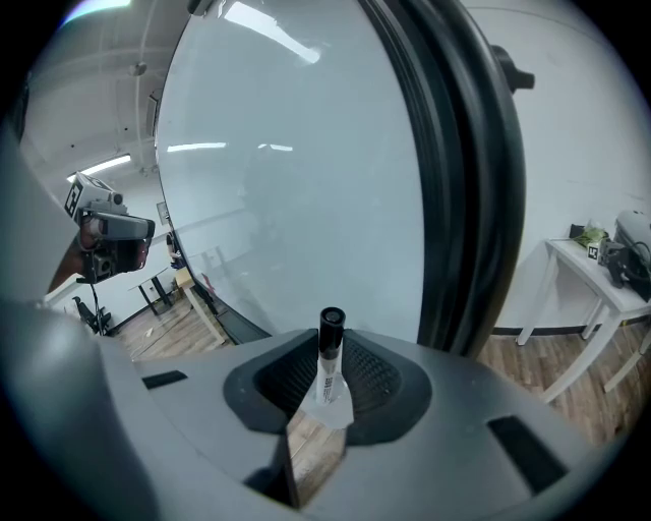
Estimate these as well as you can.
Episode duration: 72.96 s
- What depth would a depth sensor at the camera report for the marker seen at x=330, y=358 in inches?
= 4.2
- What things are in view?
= Whiteboard, marker, gripper, white table, plant, wood floor, lights
- Estimate how far from the lens point x=357, y=276 is. Use inches.
= 4.1
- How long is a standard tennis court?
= A standard tennis court is about 23.77 metres long.
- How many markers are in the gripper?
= One
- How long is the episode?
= 72.96 s
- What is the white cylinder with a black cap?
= A marker
